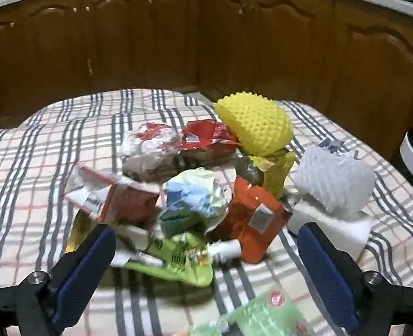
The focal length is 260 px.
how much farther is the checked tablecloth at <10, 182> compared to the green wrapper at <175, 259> 7.4cm
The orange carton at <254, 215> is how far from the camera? 20.2cm
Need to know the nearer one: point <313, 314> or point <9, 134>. Point <313, 314>
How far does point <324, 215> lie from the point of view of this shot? 21.8cm
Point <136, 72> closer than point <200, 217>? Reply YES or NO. NO
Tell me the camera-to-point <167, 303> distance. 18.0cm
